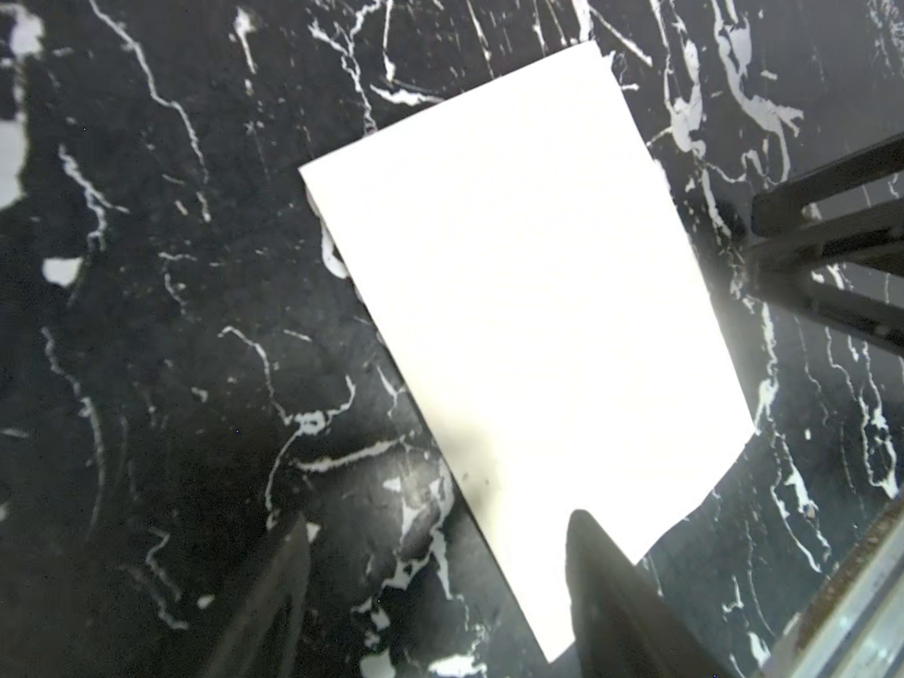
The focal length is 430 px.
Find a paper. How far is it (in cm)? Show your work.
Pixel: (500, 216)
Endpoints: (444, 102), (664, 532)
Size in pixels = √((664 - 444)² + (532 - 102)²) = 483 px
Physical size ≈ 14.4 cm
Distance = focal length · physical size / size in pixels = 430 · 14.4 / 483 = 12.8 cm
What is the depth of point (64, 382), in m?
0.08
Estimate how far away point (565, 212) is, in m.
0.13
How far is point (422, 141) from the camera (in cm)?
11.6
